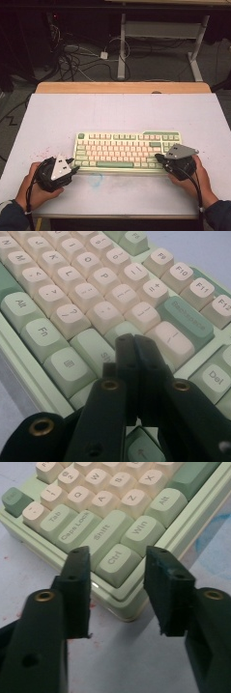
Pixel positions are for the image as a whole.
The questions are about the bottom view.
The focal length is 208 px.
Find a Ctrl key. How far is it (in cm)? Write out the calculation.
Location: (117, 558)
Edges: (106, 579), (130, 549)
Apparent span = sqrt((130 - 106)^2 + (579 - 549)^2) = 38 px
Actual span ≈ 2.1 cm
Depth = focal length * actual span / apparent span = 208 * 2.1 / 38 = 11.5 cm
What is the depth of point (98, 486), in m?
0.146
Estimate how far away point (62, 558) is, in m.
0.134
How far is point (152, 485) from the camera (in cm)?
13.0
